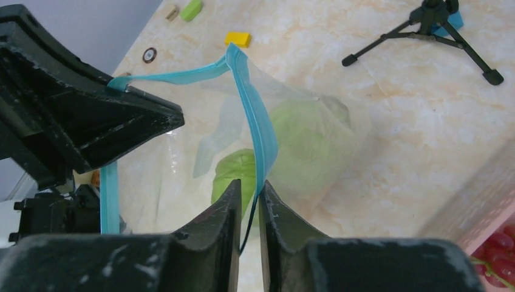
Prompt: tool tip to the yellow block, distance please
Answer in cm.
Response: 42.7 centimetres

